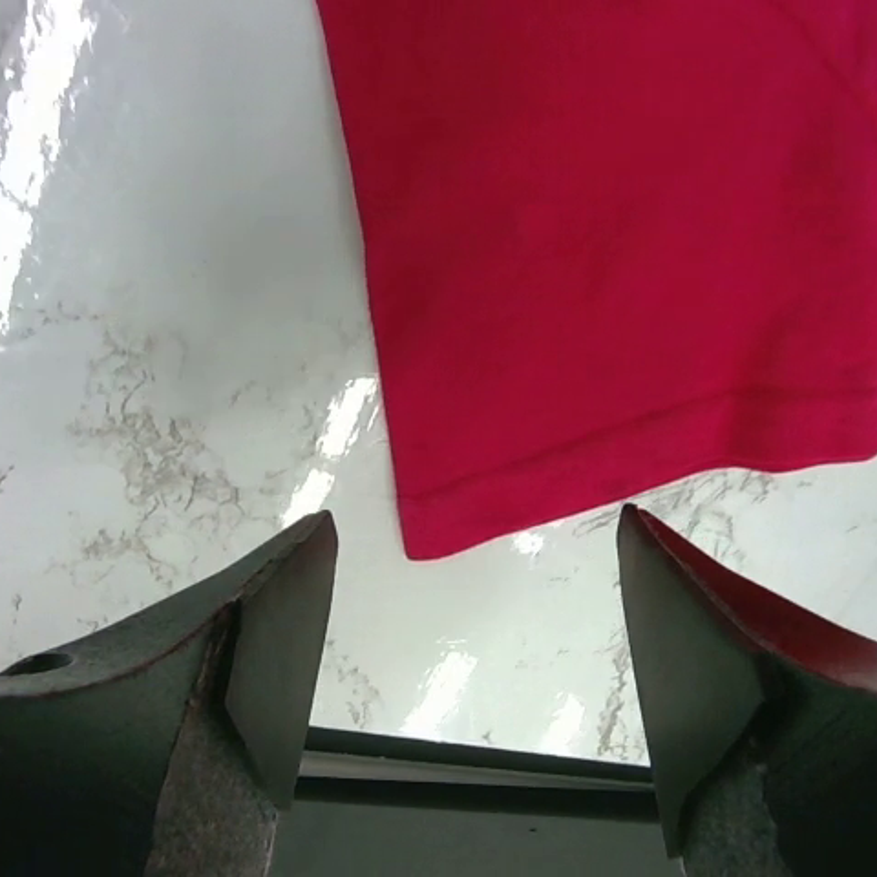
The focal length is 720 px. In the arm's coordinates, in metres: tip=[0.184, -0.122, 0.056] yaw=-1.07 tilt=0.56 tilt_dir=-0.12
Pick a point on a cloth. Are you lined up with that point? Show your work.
Cloth: pixel (655, 220)
Spot straight below the gripper: (413, 441)
Error right in the picture ≈ 0.065 m
Error up in the picture ≈ 0.054 m
Picture right, in the arm's axes = (cos(yaw), sin(yaw)) = (cos(-1.07), sin(-1.07)) = (0.480, -0.877)
Picture up, in the arm's axes = (-sin(yaw), cos(yaw)) = (0.877, 0.480)
Move = error right * picture right + error up * picture up = 0.065 * (0.480, -0.877) + 0.054 * (0.877, 0.480) = (0.079, -0.031) m
Goal = tip + move = (0.184, -0.122) + (0.079, -0.031) = (0.263, -0.153) m
Distance to move = sqrt(0.079^2 + (-0.031)^2) = 0.085 m
Lined up (within 0.02 m)? 0.085 >= 0.02, so no
